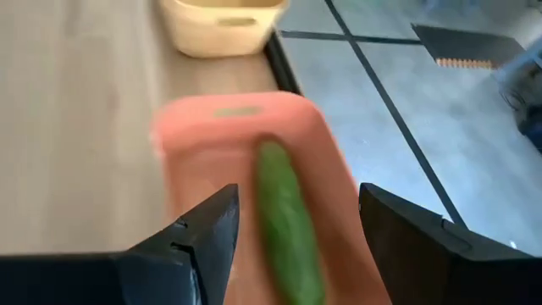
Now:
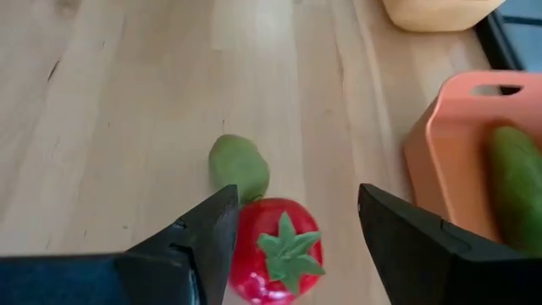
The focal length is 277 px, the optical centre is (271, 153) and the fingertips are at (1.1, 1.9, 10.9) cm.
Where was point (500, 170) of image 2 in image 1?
[265, 192]
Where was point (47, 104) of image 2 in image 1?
out of view
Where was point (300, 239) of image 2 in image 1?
out of view
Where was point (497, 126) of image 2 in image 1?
[262, 143]
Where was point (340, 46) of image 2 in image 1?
[115, 75]
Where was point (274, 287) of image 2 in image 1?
out of view
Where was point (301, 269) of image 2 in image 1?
out of view
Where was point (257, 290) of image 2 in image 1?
out of view
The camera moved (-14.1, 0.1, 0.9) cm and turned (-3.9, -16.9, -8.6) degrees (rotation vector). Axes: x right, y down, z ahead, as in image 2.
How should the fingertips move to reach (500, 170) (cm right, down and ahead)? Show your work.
Match in image 1: (265, 192)
Lens distortion: small
With the camera's turn undone = (265, 192) rotated by (3.9, 16.9, 8.6) degrees = (343, 179)
Parallax in x = 343 - 500 = -157 px
Pixels from centre = 343 - 271 = 72 px
Depth = (focal length * move right - pixels from centre * move ahead) / parallax = (277 * (-14.1) - 72 * 0.9) / (-157) = (-3905.7 - 64.8) / (-157) = -3970.5 / (-157) = 25.3 cm
Right of the camera: about 21.2 cm
Down from the camera: about 1.6 cm
Offset = (right, down, depth) - fingertips = (21.2, 1.6, 25.3) - (1.1, 1.9, 10.9) = (20.1, -0.3, 14.4) cm
Would the fingertips close on that exact spot? no
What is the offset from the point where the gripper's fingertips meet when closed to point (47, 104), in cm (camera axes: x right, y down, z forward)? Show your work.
Match in image 1: out of view, so can't triangulate
Estimated depth: about 24.7 cm
Right of the camera: about -20.3 cm
Down from the camera: about -4.4 cm
Offset = (right, down, depth) - fingertips = (-20.3, -4.4, 24.7) - (1.1, 1.9, 10.9) = (-21.4, -6.3, 13.8) cm
Would the fingertips close on that exact spot? no
